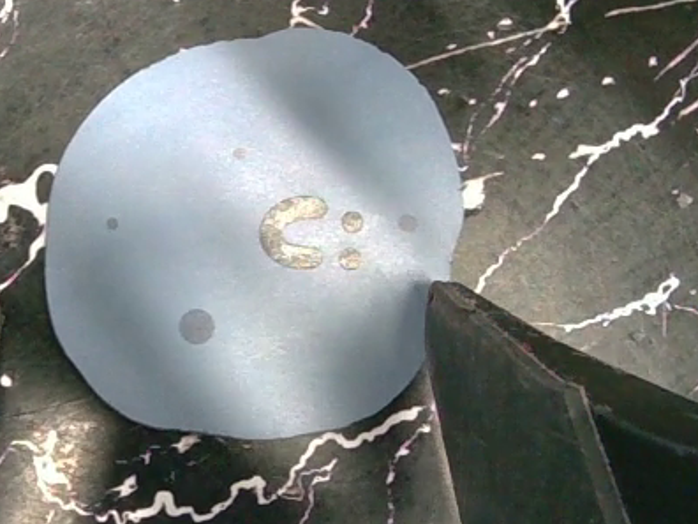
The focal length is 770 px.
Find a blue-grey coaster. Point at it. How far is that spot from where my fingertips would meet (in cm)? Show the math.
Where the fingertips would meet: at (205, 297), depth ≈ 14.9 cm
Blue-grey coaster: at (258, 209), depth ≈ 15.7 cm
Forward = object depth − fingertip depth = 15.7 − 14.9 = 0.8 cm
Right of the fingertips ≈ 1.0 cm
Down from the fingertips ≈ -1.7 cm
Straight-line distance = √(forward² + right² + down²) = √(0.8² + 1.0² + (-1.7)²) = 2.1 cm
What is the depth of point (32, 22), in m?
0.159
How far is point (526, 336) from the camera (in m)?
0.110
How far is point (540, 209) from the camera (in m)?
0.161
